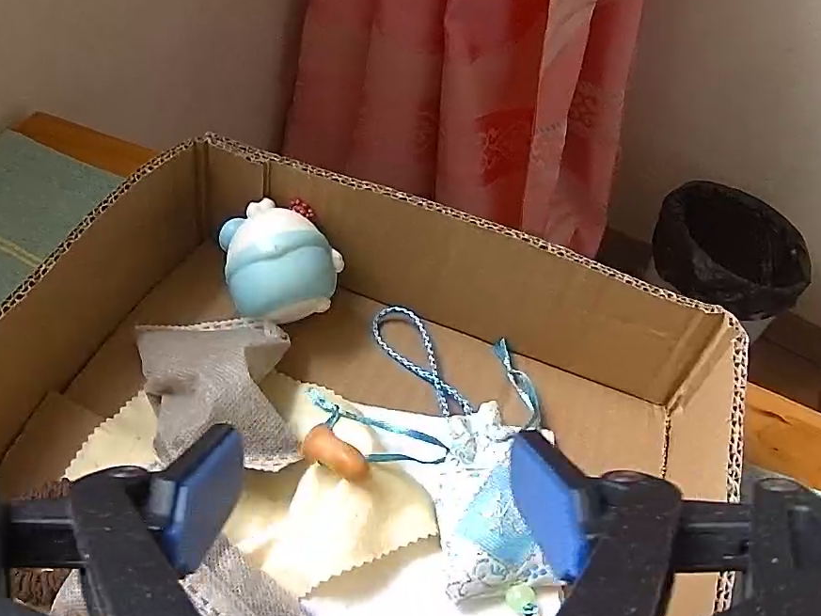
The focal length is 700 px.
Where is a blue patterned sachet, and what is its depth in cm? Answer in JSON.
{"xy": [488, 520], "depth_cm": 21.7}
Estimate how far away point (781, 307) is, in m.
0.874
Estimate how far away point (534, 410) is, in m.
0.290
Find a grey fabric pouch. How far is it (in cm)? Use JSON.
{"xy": [215, 388], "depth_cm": 23.6}
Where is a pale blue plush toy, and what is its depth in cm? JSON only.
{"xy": [278, 268], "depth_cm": 27.7}
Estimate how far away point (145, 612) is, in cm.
6.1
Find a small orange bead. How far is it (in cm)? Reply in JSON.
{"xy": [338, 451], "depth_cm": 22.8}
